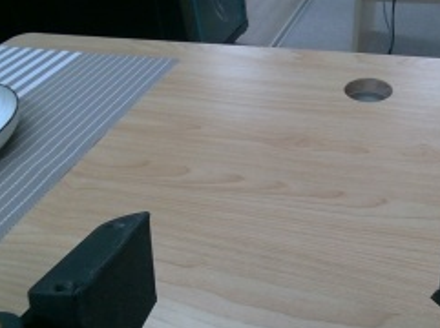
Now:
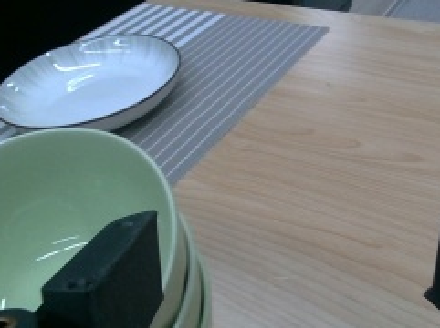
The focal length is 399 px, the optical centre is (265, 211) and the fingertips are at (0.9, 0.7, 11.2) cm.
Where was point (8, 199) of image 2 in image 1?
out of view
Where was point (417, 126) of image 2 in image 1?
[242, 147]
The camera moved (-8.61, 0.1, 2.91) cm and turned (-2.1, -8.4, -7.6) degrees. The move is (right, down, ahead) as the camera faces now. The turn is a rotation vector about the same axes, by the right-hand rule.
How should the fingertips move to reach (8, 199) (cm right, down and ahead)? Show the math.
Match in image 1: out of view, so can't triangulate
Estimated depth ≈ 17.1 cm
Right of the camera ≈ -11.2 cm
Down from the camera ≈ -0.5 cm
Offset = (right, down, depth) − fingertips = (-11.2, -0.5, 17.1) − (0.9, 0.7, 11.2) = (-12.1, -1.2, 5.9) cm
Between the fingers? no
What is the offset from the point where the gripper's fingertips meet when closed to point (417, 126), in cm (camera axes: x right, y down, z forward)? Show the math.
Match in image 1: (242, 147)
Lens distortion: small
With the camera's turn undone = (242, 147) rotated by (2.1, 8.4, 7.6) degrees = (310, 133)
Disparity in x = 310 − 417 = -107 px
Pixels from centre = 310 − 265 = 45 px
Depth = (focal length × move right − pixels from centre × move ahead) ÷ disparity = (399 × (-8.61) − 45 × 2.91) ÷ (-107) = (-3435.39 − 130.95) ÷ (-107) = -3566.34 ÷ (-107) = 33.3 cm
Right of the camera = (x − centre x) × depth ÷ focal length = (417 − 265) × 33.3 ÷ 399 = 12.7 cm
Down from the camera = (y − centre y) × depth ÷ focal length = (126 − 211) × 33.3 ÷ 399 = -7.1 cm
Offset = (right, down, depth) − fingertips = (12.7, -7.1, 33.3) − (0.9, 0.7, 11.2) = (11.8, -7.8, 22.1) cm
Between the fingers? no
